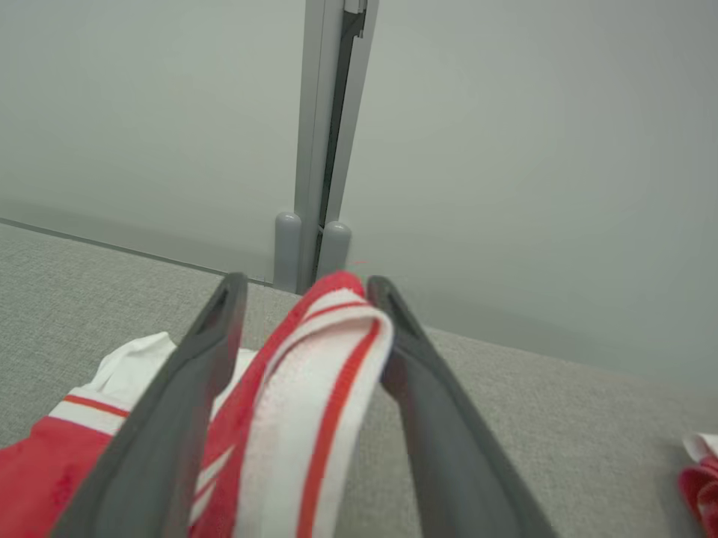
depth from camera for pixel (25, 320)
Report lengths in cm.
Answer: 19.9 cm
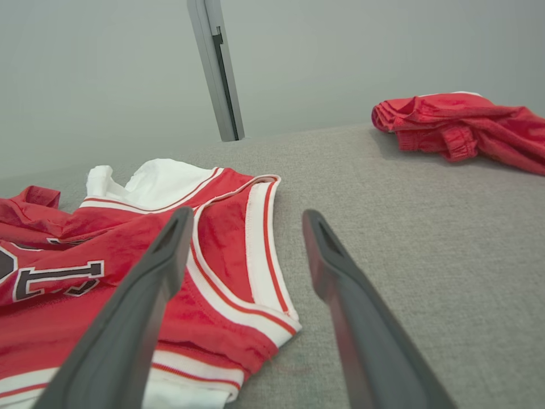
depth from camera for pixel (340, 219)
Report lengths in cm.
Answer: 23.6 cm
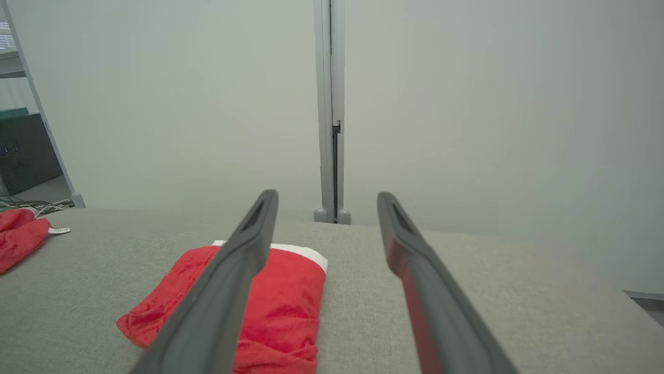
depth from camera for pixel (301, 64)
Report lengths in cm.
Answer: 60.4 cm
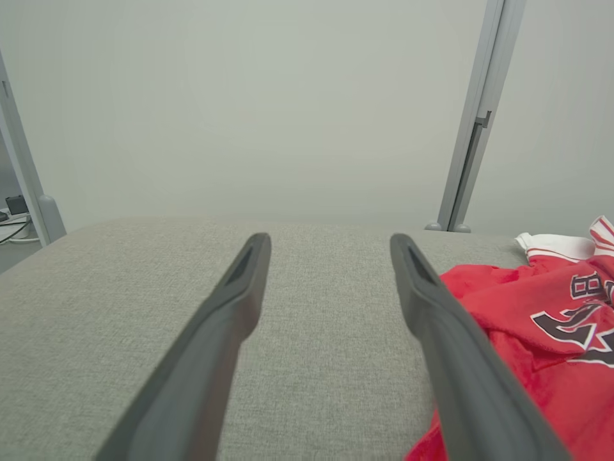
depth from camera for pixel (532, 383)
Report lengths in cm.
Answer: 18.9 cm
